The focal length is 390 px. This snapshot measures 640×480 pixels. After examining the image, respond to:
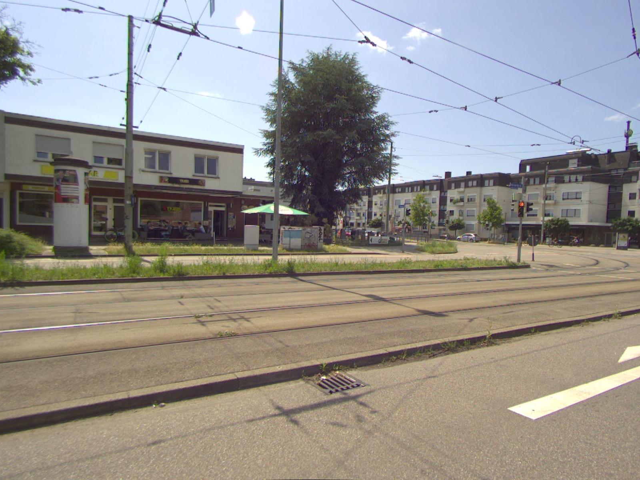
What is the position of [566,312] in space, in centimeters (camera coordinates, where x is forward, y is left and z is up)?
(754, -467, -132)

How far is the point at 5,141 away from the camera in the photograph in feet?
71.2

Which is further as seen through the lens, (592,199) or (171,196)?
(592,199)

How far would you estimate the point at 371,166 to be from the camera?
132ft

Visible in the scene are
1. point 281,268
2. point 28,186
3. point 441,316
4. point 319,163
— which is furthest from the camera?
point 319,163

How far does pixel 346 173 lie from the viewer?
39.2 m

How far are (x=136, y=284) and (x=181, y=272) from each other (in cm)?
135

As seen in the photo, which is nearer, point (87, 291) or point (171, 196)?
point (87, 291)

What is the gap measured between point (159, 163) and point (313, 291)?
2796 centimetres

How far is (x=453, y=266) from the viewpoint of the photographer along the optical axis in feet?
51.6

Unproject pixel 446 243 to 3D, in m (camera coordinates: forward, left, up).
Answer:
(34.22, -10.90, -0.32)

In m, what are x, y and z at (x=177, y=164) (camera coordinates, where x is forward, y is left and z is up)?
(26.56, 9.71, 4.94)

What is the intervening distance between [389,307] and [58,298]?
19.8ft

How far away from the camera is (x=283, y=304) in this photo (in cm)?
736

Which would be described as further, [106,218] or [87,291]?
[106,218]

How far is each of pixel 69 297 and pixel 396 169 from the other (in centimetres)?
3706

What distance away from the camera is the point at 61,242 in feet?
57.4

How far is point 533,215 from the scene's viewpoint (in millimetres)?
71650

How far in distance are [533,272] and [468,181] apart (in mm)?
68688

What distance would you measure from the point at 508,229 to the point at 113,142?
64.0 m

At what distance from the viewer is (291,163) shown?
36969 mm

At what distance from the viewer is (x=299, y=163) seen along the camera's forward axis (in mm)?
38633

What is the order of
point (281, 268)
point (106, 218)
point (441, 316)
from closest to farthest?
point (441, 316), point (281, 268), point (106, 218)
